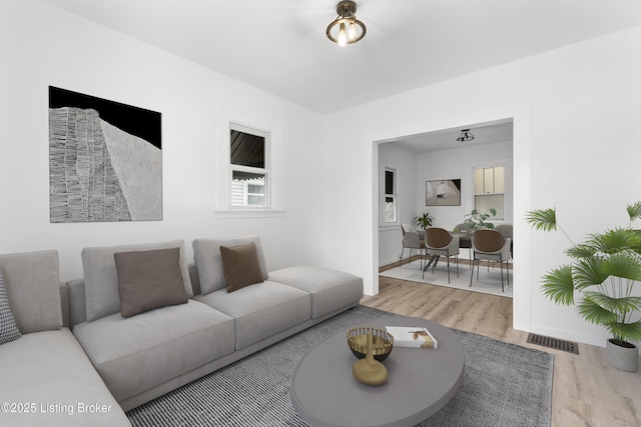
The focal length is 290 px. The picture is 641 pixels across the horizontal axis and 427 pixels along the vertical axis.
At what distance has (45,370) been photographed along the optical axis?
4.51ft

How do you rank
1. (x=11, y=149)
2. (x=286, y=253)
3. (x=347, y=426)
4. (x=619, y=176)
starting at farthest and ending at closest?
(x=286, y=253) → (x=619, y=176) → (x=11, y=149) → (x=347, y=426)

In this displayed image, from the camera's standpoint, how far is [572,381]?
2090mm

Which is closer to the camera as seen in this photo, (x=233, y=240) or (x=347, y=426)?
(x=347, y=426)

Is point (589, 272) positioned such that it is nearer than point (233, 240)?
Yes

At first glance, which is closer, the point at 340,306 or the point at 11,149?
the point at 11,149

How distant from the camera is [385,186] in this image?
6.79 m

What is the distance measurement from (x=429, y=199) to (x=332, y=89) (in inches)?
200

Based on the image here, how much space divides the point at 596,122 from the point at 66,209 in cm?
461

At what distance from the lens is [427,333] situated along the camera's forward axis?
6.23 feet

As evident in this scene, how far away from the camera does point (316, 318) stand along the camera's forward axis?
3.00 metres

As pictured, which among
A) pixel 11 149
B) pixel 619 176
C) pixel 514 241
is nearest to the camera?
pixel 11 149

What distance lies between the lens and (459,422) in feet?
5.49

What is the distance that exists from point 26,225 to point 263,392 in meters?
2.12

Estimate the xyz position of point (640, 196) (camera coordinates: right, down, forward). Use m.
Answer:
(2.70, -0.14, 2.48)

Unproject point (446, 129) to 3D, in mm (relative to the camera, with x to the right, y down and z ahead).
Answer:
(1529, -1023, 3578)

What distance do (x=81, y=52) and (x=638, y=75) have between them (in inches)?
184

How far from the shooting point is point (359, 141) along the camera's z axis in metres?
4.41

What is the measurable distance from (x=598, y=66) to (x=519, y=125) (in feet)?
2.40

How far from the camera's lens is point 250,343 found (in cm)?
233

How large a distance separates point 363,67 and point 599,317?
3.07 meters

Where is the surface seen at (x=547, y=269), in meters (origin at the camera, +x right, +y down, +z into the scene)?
(2.22, 0.55, 2.88)

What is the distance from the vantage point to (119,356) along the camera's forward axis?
1.63m
